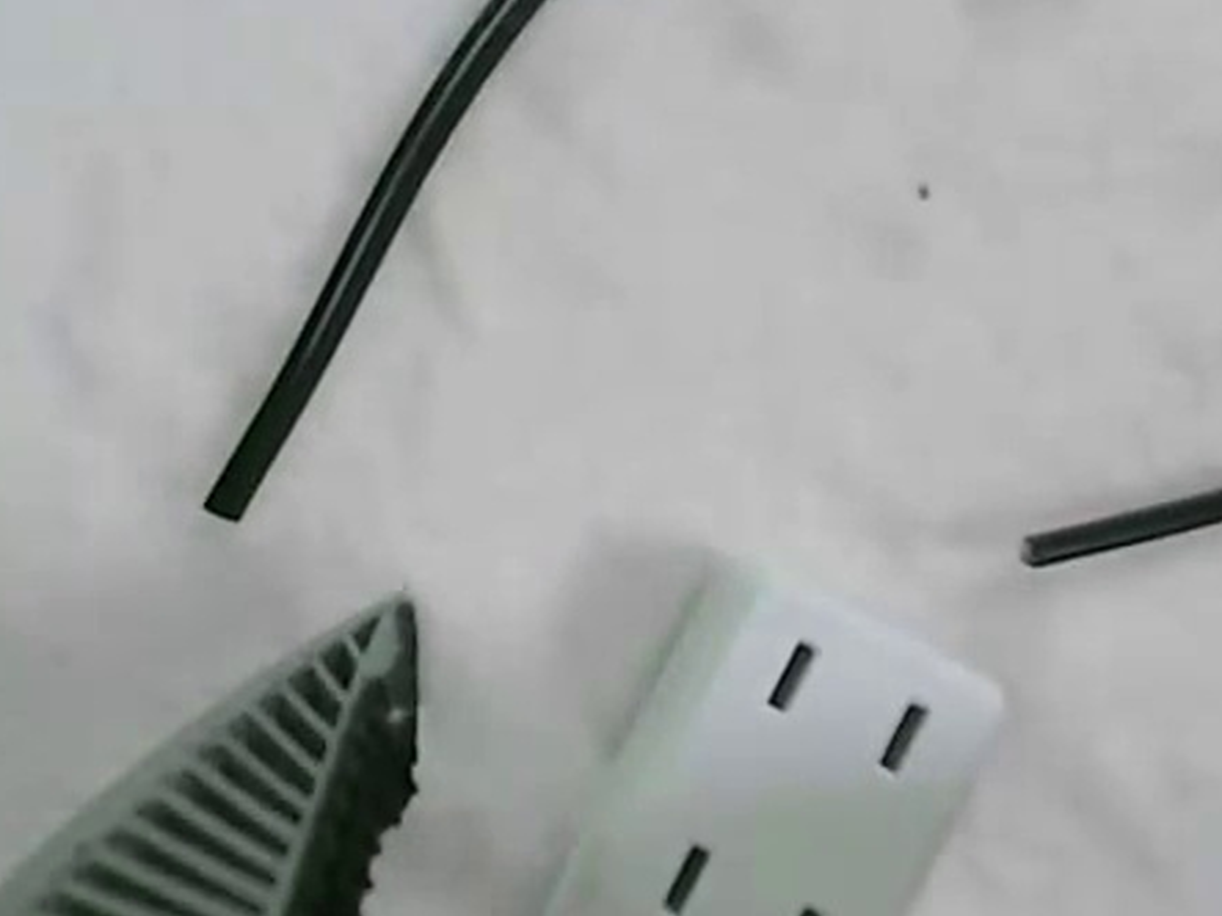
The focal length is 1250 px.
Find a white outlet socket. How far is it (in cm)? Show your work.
Pixel: (801, 760)
Edges: (613, 767), (905, 910)
Span in pixels = √((905 − 613)² + (910 − 767)²) = 325 px
Actual span ≈ 3.4 cm
Distance from the camera = focal length × actual span ÷ span in pixels = 1250 × 3.4 ÷ 325 = 13.1 cm
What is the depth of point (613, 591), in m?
0.13
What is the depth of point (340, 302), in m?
0.13
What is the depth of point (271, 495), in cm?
13.3
